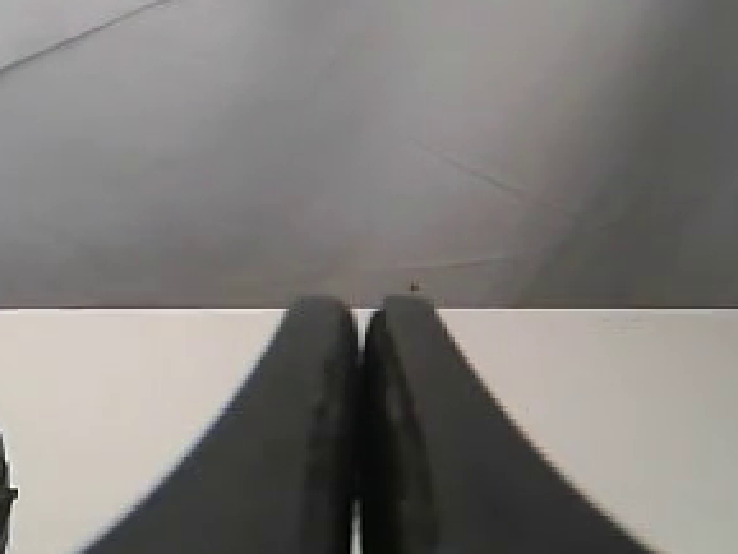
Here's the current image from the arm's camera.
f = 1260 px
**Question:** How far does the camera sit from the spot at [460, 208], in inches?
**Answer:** 38.6 in

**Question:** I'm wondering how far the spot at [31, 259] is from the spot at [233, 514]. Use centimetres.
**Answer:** 94.0 cm

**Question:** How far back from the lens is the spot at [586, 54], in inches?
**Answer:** 37.1 in

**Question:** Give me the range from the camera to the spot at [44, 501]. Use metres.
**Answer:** 0.544 m

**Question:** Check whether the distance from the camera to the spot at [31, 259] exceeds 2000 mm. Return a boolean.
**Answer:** False

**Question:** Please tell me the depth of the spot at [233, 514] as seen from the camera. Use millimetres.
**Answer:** 80 mm

